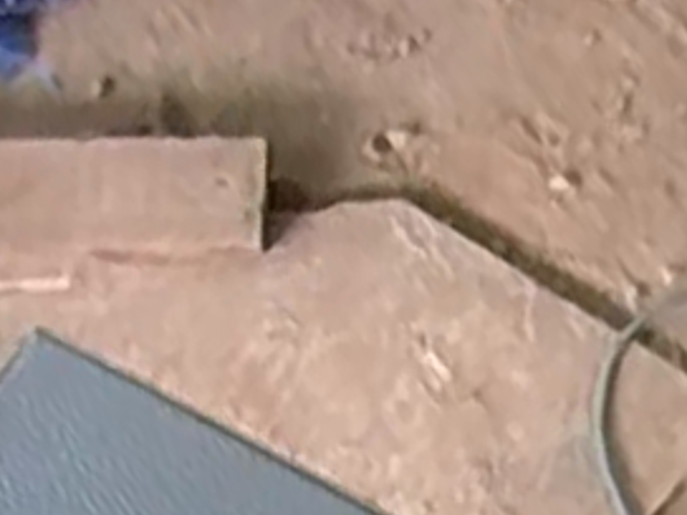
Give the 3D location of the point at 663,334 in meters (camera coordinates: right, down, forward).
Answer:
(0.298, 0.073, 1.560)

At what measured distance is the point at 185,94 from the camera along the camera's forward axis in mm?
1722

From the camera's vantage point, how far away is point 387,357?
5.029 feet

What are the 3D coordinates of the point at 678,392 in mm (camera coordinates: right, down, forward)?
(306, 124, 1525)

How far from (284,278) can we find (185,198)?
11.9cm

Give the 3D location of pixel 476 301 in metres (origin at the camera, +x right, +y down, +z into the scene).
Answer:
(0.124, 0.042, 1.565)

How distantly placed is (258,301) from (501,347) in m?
0.229

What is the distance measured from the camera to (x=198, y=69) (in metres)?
1.713

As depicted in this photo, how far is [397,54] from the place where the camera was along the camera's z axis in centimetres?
172.8

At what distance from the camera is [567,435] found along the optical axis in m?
1.480

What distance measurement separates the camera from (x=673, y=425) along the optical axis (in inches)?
59.22

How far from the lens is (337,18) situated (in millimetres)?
1730

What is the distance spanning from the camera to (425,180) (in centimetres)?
167.9

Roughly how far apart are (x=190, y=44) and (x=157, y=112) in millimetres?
77

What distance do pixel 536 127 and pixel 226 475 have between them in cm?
130.9

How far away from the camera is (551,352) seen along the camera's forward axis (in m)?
1.531
